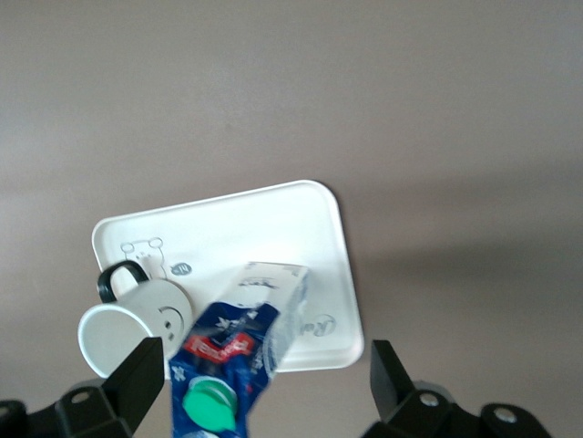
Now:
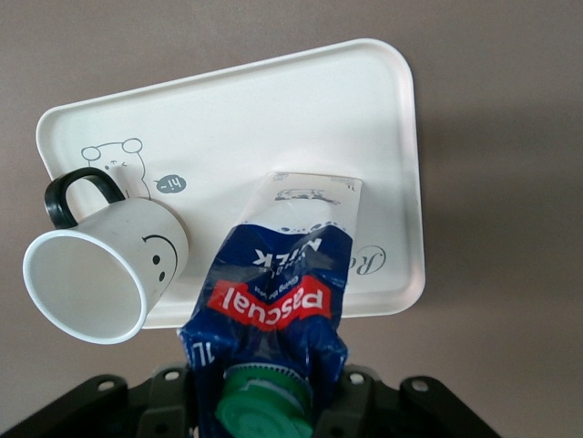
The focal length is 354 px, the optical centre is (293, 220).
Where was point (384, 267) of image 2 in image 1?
[335, 331]
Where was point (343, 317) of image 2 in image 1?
[306, 370]
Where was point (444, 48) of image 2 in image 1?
[356, 183]
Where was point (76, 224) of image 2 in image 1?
[115, 299]
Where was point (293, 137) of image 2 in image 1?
[263, 238]
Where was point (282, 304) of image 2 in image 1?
[226, 348]
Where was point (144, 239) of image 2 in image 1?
[159, 310]
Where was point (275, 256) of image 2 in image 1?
[231, 321]
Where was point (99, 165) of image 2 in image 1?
[133, 256]
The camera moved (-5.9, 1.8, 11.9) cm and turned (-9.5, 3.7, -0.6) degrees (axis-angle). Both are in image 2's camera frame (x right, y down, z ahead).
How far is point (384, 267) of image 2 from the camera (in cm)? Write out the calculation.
In image 1: (335, 331)
Lens distortion: small
Corrected for the turn = (335, 331) rotated by (9.5, -3.7, 0.6) degrees = (310, 269)
Disparity in x = 310 − 384 = -74 px
Pixels from centre = 310 − 293 = 17 px
Depth = (focal length × move right − pixels from centre × move ahead) / disparity = (354 × (-5.9) − 17 × 11.9) / (-74) = (-2088.6 − 202.3) / (-74) = -2290.9 / (-74) = 31.0 cm
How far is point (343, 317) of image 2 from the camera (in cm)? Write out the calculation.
In image 1: (306, 370)
Lens distortion: small
Corrected for the turn = (306, 370) rotated by (9.5, -3.7, 0.6) degrees = (282, 305)
Disparity in x = 282 − 343 = -61 px
Pixels from centre = 282 − 293 = -11 px
Depth = (focal length × move right − pixels from centre × move ahead) / disparity = (354 × (-5.9) − (-11) × 11.9) / (-61) = (-2088.6 − (-130.9)) / (-61) = -1957.7 / (-61) = 32.1 cm
